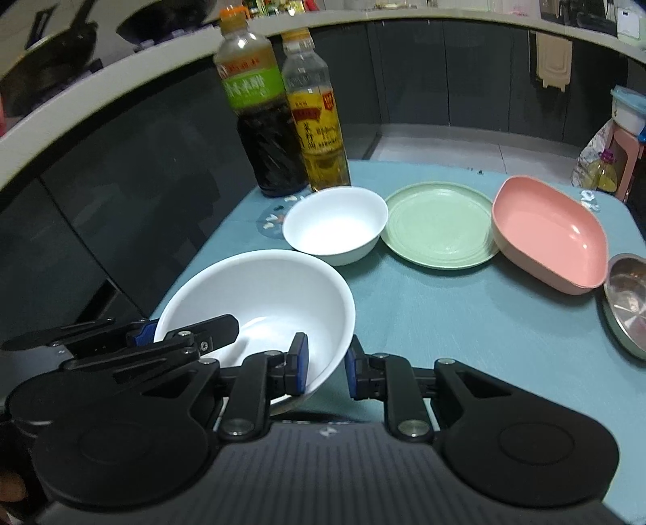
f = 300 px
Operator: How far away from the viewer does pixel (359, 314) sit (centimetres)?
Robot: Pixel (359, 314) sits about 25.5 cm away.
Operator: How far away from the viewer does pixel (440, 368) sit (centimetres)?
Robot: Pixel (440, 368) sits about 8.5 cm away.
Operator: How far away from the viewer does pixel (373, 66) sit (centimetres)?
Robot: Pixel (373, 66) sits about 128.5 cm away.
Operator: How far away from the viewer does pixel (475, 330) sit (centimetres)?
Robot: Pixel (475, 330) sits about 21.9 cm away.
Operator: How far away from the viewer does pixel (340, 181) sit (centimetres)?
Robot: Pixel (340, 181) sits about 37.5 cm away.
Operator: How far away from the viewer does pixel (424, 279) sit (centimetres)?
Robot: Pixel (424, 279) sits about 26.5 cm away.
